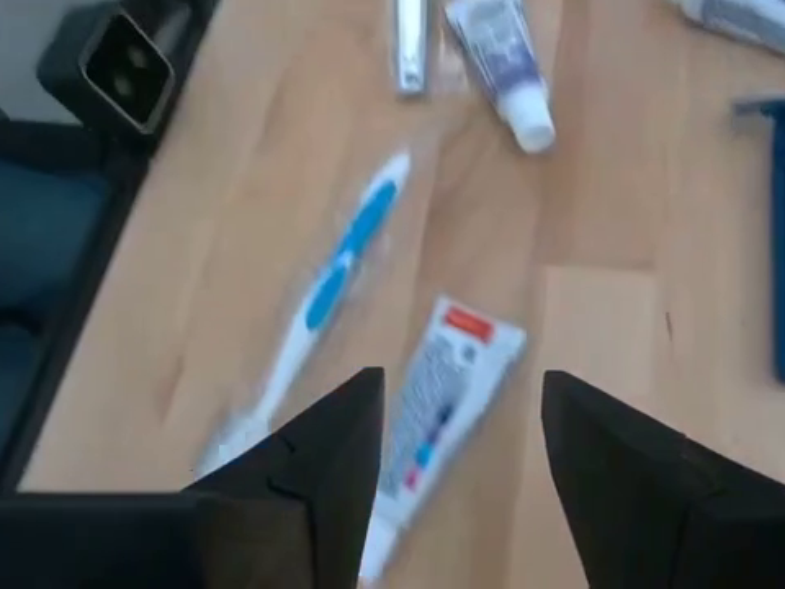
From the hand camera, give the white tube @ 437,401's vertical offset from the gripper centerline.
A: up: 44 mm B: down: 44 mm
B: down: 44 mm
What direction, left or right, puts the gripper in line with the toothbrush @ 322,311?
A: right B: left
B: left
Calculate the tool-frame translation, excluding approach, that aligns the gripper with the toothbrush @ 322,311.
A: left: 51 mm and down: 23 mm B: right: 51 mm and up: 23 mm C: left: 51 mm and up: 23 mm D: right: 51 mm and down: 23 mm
A: left: 51 mm and down: 23 mm
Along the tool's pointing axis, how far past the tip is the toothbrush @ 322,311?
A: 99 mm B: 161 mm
A: 99 mm
